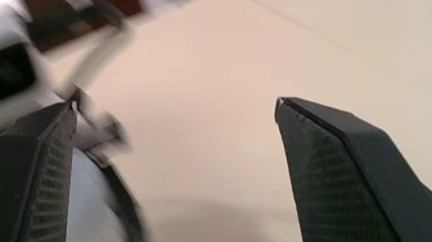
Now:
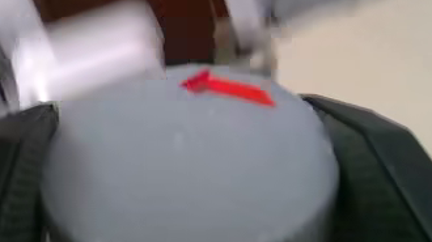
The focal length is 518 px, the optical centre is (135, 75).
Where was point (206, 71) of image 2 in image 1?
moved
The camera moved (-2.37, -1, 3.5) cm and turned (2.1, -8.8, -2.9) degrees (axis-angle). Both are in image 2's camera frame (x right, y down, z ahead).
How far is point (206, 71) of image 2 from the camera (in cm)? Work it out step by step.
Same point in image 1: it moved, so can't triangulate
Depth ~ 10.3 cm
